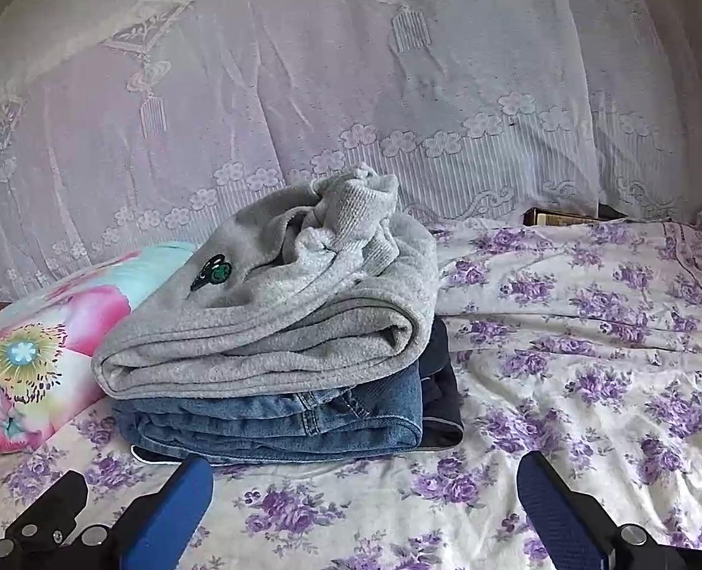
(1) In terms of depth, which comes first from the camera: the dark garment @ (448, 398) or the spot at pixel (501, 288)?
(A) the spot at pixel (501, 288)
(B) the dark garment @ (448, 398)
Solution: (B) the dark garment @ (448, 398)
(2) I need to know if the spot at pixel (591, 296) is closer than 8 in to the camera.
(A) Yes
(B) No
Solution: (B) No
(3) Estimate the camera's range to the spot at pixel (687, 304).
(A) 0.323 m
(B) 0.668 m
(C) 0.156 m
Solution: (A) 0.323 m
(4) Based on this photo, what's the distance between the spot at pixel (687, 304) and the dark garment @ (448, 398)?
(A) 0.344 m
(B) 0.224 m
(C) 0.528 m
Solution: (A) 0.344 m
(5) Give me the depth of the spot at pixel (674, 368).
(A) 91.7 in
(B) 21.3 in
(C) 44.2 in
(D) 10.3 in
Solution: (D) 10.3 in
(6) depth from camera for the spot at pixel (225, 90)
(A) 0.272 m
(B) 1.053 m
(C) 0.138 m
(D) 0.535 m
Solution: (D) 0.535 m
